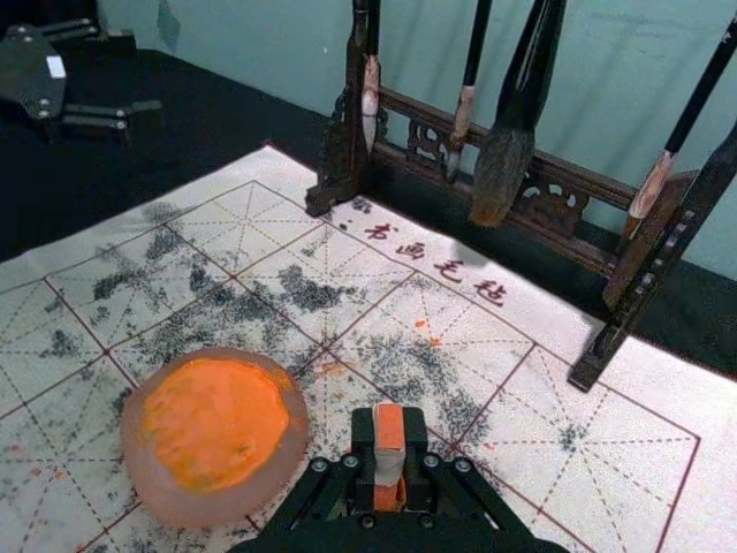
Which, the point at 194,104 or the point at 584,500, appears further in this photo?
the point at 194,104

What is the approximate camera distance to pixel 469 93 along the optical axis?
0.279 metres

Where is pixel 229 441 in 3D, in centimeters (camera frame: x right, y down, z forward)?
(-6.9, 8.4, 22.9)

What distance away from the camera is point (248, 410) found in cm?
24.2

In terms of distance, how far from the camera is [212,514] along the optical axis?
20.7 centimetres

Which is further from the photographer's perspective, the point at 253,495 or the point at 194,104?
the point at 194,104

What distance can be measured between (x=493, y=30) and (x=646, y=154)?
0.161 meters

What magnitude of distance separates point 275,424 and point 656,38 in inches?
13.99

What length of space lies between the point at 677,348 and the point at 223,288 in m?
0.316

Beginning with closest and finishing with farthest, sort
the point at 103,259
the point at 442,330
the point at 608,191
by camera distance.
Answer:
the point at 608,191, the point at 442,330, the point at 103,259

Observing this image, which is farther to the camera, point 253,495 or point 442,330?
point 442,330

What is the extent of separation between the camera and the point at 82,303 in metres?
0.317

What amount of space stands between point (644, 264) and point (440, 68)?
27.6 cm

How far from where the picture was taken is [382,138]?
40.2cm

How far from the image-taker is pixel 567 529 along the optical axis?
0.217 meters

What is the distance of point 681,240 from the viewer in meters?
0.232

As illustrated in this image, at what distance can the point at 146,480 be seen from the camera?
0.216 metres

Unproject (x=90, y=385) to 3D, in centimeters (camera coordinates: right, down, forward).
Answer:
(-16.6, 6.6, 27.1)

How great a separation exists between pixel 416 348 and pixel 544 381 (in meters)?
0.081

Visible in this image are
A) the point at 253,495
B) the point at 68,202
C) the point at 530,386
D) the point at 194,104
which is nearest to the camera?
the point at 253,495

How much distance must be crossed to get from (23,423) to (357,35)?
0.328 meters

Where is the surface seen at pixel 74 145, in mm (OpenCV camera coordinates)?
(-315, -142, 485)

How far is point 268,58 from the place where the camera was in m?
0.571
